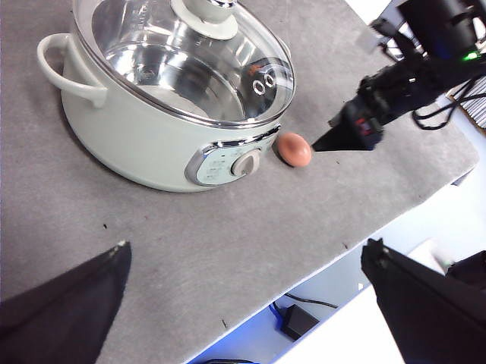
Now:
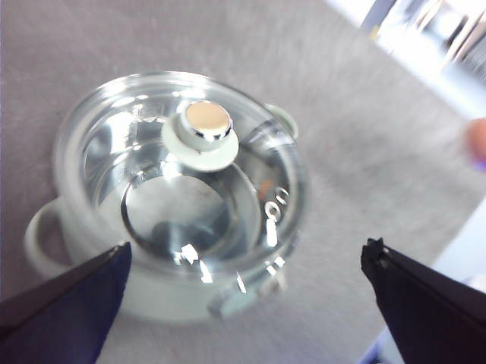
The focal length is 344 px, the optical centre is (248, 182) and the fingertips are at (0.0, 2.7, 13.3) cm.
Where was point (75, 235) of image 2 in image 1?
[82, 65]
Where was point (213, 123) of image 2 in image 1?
out of view
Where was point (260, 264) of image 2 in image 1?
[241, 131]
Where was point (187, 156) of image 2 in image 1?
[192, 20]
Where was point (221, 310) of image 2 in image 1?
[197, 176]
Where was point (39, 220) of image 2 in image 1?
[51, 43]
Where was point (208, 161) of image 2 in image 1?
[209, 29]
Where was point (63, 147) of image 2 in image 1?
out of view
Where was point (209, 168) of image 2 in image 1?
[209, 36]
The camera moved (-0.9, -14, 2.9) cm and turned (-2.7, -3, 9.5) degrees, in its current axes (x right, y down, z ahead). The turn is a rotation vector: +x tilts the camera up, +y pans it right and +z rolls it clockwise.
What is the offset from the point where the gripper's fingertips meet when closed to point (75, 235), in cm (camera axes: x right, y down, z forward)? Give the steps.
Same point in image 1: (82, 65)
Lens distortion: small
Corrected for the turn = (82, 65) rotated by (2.7, 3, -9.5) degrees = (83, 77)
Disparity in y = 77 - 235 = -158 px
Pixels from centre = 77 - 182 = -105 px
Depth = (focal length · move down - pixels from centre · move ahead) / disparity = (344 · (-14) - (-105) · 2.9) / (-158) = (-4816 - (-304.5)) / (-158) = -4511.5 / (-158) = 28.6 cm
Right of the camera = (x - centre x) · depth / focal length = (75 - 248) · 28.6 / 344 = -14.4 cm
Down from the camera = (y - centre y) · depth / focal length = (235 - 182) · 28.6 / 344 = 4.4 cm
Offset = (right, down, depth) - fingertips = (-14.4, 4.4, 28.6) - (0.0, 2.7, 13.3) = (-14.4, 1.7, 15.3) cm
Would closing now pinch that exact spot? no
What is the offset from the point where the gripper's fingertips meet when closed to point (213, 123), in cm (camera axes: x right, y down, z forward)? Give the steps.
Same point in image 1: out of view, so can't triangulate
Estimated depth ≈ 29.9 cm
Right of the camera = (x - centre x) · depth / focal length = (213 - 248) · 29.9 / 344 = -3.0 cm
Down from the camera = (y - centre y) · depth / focal length = (123 - 182) · 29.9 / 344 = -5.1 cm
Offset = (right, down, depth) - fingertips = (-3.0, -5.1, 29.9) - (0.0, 2.7, 13.3) = (-3.0, -7.8, 16.6) cm
Would closing now pinch that exact spot? no
